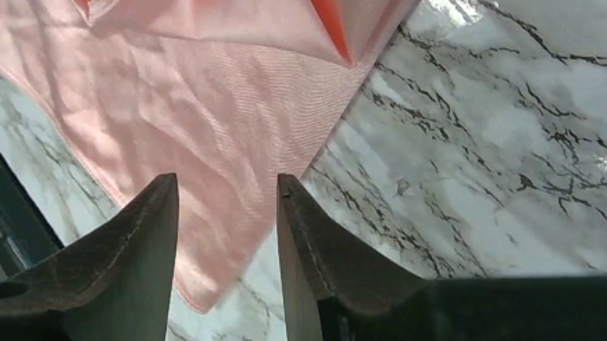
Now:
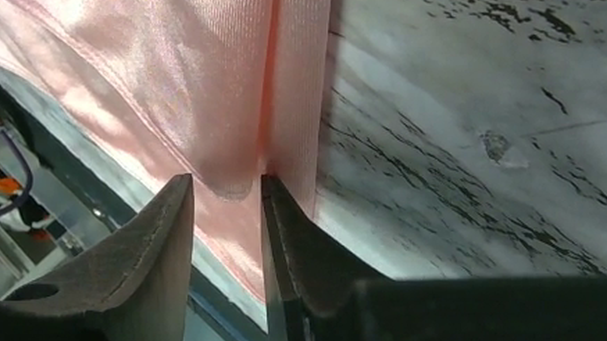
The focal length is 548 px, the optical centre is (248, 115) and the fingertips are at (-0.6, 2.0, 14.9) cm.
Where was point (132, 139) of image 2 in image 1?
[121, 161]
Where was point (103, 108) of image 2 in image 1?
[106, 132]
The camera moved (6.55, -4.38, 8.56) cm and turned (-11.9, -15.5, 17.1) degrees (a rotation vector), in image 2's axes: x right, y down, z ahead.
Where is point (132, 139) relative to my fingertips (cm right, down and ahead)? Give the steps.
Same point in image 1: (121, 161)
Lens distortion: small
Corrected for the turn = (121, 161) rotated by (11.9, 15.5, -17.1) degrees = (272, 61)
Parallax in x = 272 - 132 = 140 px
Pixels from centre = 272 - 248 = 24 px
Depth = (focal length * move right - pixels from centre * move ahead) / parallax = (548 * 6.55 - 24 * 8.56) / 140 = (3589.4 - 205.44) / 140 = 3383.96 / 140 = 24.2 cm
Right of the camera = (x - centre x) * depth / focal length = (132 - 248) * 24.2 / 548 = -5.1 cm
Down from the camera = (y - centre y) * depth / focal length = (139 - 115) * 24.2 / 548 = 1.1 cm
From the fingertips = (right, down, depth) - fingertips = (-5.1, 1.1, 24.2) - (-0.6, 2.0, 14.9) = (-4.5, -0.9, 9.3) cm
Between the fingers? no
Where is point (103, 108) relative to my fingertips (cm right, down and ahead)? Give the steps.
Same point in image 1: (106, 132)
Lens distortion: small
Corrected for the turn = (106, 132) rotated by (11.9, 15.5, -17.1) degrees = (249, 38)
Parallax in x = 249 - 103 = 146 px
Pixels from centre = 249 - 248 = 1 px
Depth = (focal length * move right - pixels from centre * move ahead) / parallax = (548 * 6.55 - 1 * 8.56) / 146 = (3589.4 - 8.56) / 146 = 3580.84 / 146 = 24.5 cm
Right of the camera = (x - centre x) * depth / focal length = (103 - 248) * 24.5 / 548 = -6.5 cm
Down from the camera = (y - centre y) * depth / focal length = (108 - 115) * 24.5 / 548 = -0.3 cm
From the fingertips = (right, down, depth) - fingertips = (-6.5, -0.3, 24.5) - (-0.6, 2.0, 14.9) = (-5.9, -2.3, 9.6) cm
Between the fingers? no
